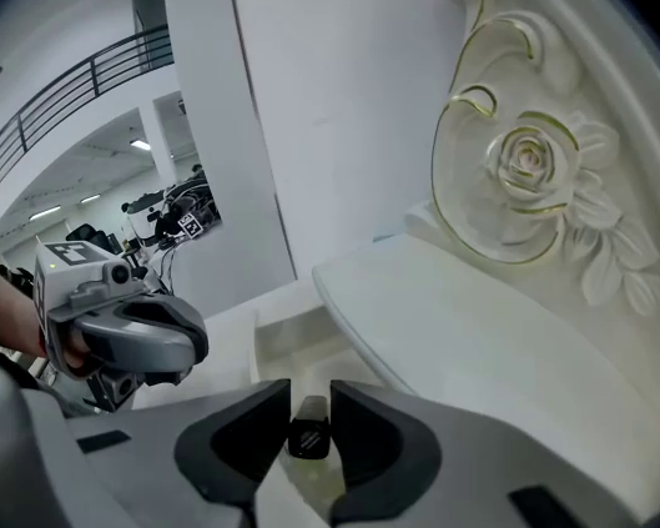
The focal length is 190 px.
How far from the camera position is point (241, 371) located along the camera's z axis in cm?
18.8

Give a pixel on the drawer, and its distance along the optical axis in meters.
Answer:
[276,335], 0.165 meters

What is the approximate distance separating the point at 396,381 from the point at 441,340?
3.9cm

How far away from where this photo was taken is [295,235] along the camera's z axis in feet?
2.470

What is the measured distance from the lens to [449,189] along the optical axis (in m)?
0.151

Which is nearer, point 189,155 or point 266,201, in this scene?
point 266,201

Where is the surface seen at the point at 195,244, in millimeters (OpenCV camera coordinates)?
(-553, -95, 674)

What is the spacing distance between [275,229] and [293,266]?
22.5 cm

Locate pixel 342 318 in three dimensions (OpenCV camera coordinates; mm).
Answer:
(9, 38, 126)

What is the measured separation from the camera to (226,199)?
0.680m

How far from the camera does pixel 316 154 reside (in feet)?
1.301

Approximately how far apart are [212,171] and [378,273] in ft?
2.470

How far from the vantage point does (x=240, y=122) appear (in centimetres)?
58.7

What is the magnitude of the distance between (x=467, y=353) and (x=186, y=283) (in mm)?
946

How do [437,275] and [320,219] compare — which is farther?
[320,219]

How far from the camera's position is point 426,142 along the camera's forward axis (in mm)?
189

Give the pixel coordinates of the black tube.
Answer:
(307, 437)

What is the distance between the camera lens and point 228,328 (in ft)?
0.810
